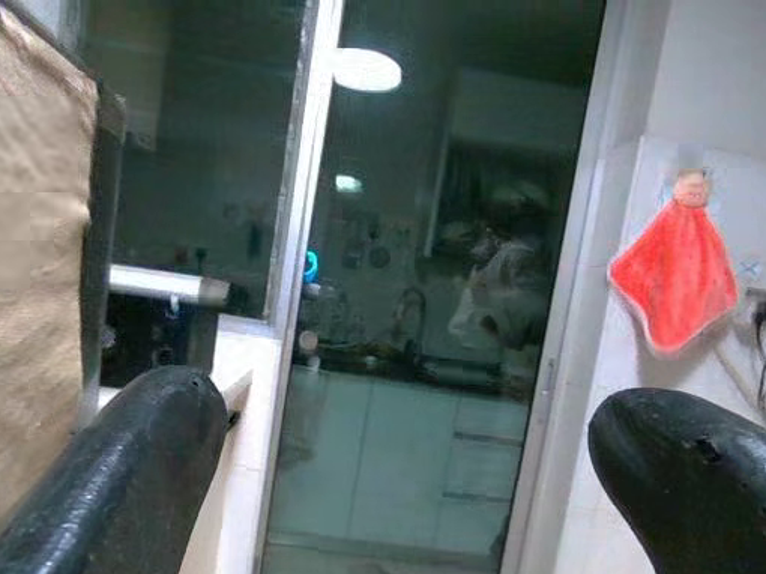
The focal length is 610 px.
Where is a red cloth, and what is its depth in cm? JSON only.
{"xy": [675, 277], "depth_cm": 106.5}
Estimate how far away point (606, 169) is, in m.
1.171
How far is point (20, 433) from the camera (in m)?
0.413
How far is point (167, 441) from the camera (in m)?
0.080
